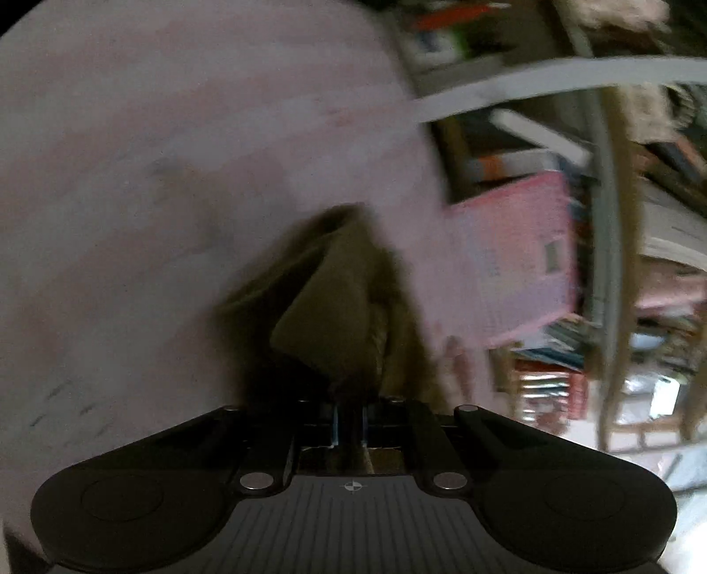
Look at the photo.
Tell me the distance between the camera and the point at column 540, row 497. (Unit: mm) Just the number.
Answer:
49
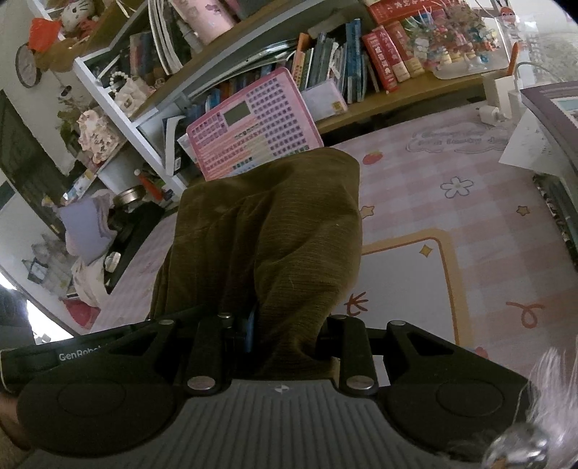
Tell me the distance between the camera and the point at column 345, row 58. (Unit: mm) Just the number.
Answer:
473
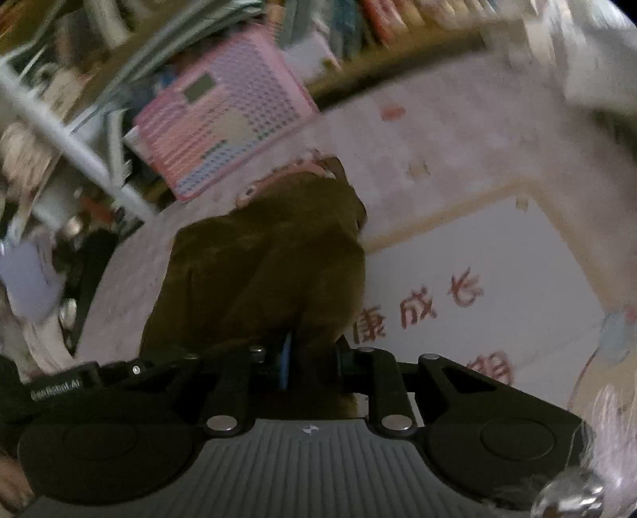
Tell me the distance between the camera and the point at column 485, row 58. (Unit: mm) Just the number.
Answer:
329
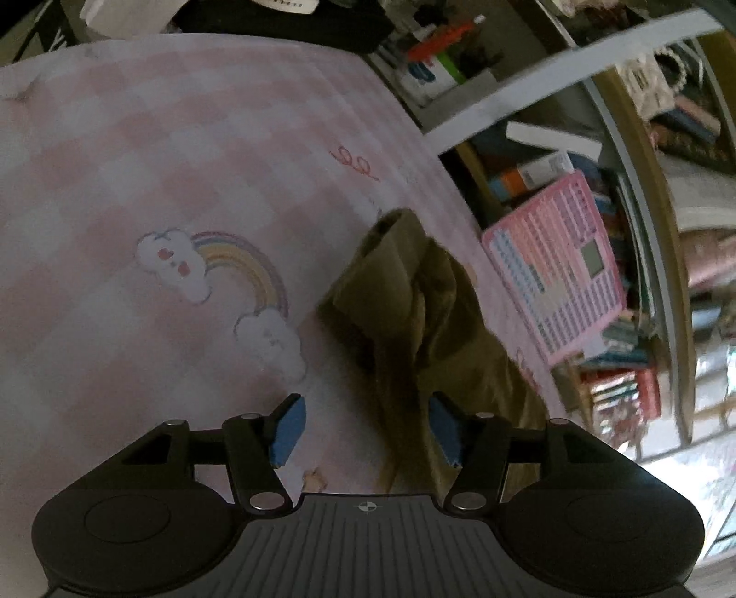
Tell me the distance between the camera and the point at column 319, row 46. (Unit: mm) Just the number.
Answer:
322
